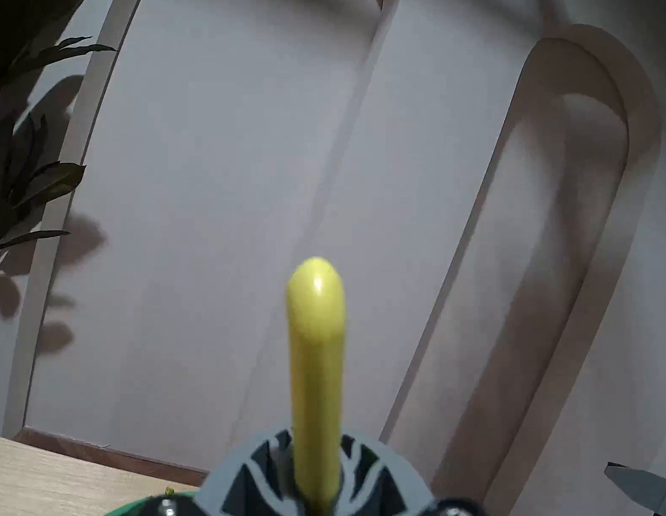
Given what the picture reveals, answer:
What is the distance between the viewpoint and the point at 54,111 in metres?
1.115

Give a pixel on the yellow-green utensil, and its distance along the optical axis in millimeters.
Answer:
[316,373], 76 millimeters

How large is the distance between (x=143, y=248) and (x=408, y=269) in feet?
3.034

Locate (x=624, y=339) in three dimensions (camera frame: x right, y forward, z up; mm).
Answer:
(1307, 1717, -341)

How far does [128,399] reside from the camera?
144.5 cm

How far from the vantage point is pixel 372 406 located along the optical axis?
1.474 metres

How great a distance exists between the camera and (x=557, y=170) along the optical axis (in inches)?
69.38

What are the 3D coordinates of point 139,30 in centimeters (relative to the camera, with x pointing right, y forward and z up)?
(-63.4, 132.3, 76.6)

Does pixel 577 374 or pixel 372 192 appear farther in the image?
pixel 577 374

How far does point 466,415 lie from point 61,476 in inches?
69.85

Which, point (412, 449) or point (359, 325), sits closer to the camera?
point (359, 325)

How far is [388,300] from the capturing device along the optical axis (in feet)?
4.711

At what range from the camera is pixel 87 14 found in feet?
3.626

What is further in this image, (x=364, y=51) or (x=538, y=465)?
(x=538, y=465)

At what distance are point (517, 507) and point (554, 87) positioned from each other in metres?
1.860

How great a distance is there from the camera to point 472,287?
172.6 centimetres

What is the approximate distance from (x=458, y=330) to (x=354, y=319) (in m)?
0.570

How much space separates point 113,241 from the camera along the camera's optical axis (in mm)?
1380
